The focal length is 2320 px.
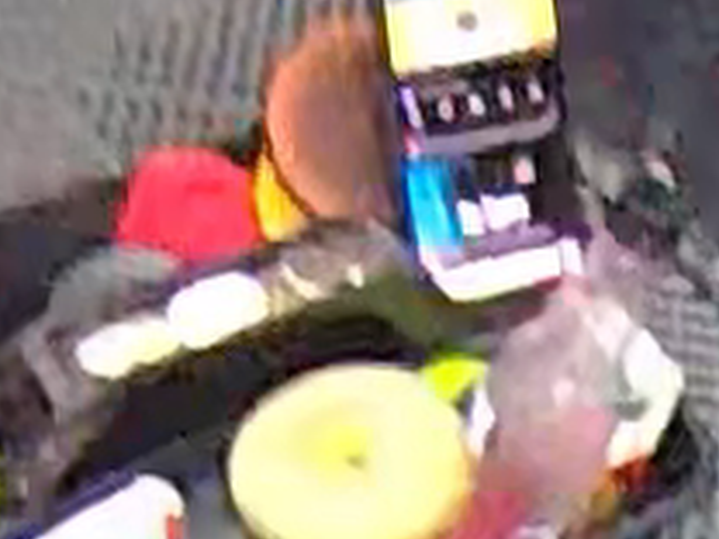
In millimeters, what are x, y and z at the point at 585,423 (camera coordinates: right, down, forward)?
(88, 60, 917)

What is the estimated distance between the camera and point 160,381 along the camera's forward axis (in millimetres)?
879

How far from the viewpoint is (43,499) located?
0.877 metres

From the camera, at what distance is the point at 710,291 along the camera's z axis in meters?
1.145

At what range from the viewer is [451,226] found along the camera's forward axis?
0.956 meters

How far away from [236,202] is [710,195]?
0.865ft

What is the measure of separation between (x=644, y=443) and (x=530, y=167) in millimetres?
125

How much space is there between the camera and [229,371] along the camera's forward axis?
882 millimetres

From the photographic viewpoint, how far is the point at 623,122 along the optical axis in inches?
44.98

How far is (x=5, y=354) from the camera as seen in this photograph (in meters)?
0.876

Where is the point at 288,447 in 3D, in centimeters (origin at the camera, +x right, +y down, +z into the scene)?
(-2.7, 6.6, 86.5)

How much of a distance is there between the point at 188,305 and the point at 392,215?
125 millimetres

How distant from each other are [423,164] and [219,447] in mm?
155

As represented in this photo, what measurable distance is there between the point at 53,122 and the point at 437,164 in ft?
1.173

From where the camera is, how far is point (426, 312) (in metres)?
0.958

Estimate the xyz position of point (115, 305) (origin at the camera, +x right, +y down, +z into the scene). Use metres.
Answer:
(-0.096, 0.014, 0.913)

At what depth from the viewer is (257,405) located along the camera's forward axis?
0.872m
